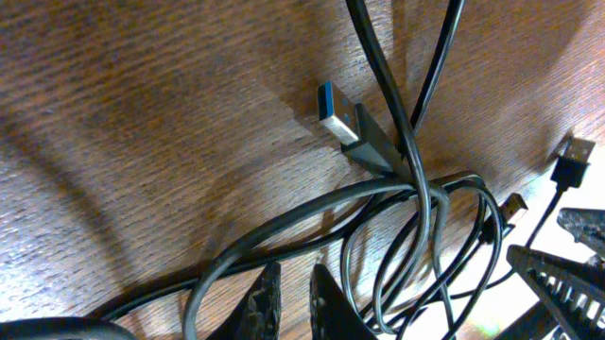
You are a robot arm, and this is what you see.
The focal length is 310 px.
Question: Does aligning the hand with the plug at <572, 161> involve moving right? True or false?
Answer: True.

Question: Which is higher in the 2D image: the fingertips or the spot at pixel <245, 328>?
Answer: The fingertips.

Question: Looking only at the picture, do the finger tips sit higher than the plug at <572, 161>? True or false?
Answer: False.

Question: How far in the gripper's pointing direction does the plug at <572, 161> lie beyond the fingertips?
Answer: 10 centimetres.

